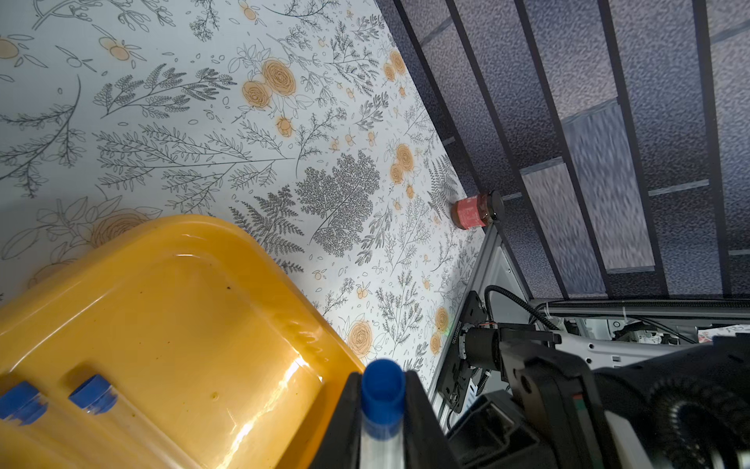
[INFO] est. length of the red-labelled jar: 92 mm
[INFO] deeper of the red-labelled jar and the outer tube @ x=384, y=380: the red-labelled jar
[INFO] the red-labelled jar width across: 54 mm
